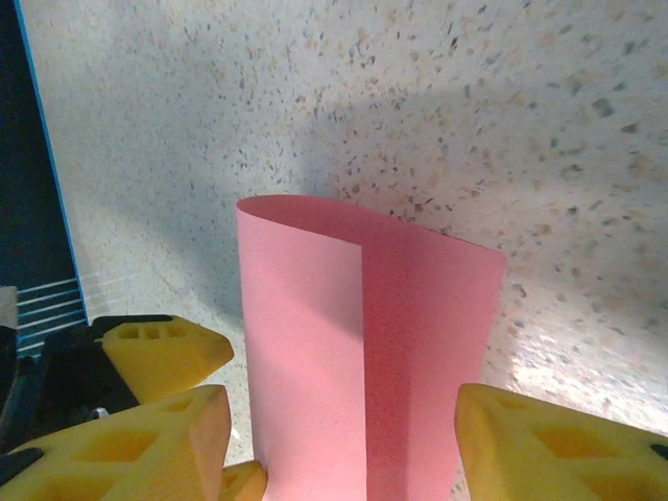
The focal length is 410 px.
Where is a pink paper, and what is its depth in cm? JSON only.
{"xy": [339, 334], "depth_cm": 11.0}
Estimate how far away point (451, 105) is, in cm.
12.2
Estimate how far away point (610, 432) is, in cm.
6.7
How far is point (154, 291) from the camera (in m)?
0.354
